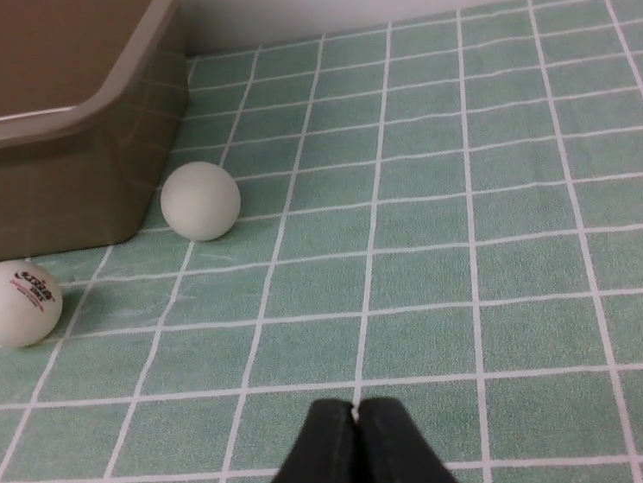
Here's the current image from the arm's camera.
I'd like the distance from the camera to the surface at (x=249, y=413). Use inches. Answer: 12.0 in.
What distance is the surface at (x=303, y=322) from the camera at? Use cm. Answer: 33.8 cm.
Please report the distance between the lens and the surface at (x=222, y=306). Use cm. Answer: 35.9 cm.
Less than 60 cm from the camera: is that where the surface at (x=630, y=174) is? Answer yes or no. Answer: Yes.
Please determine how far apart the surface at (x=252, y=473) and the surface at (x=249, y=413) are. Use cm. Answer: 2.8 cm.
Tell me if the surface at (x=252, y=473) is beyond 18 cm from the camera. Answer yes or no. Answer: Yes.
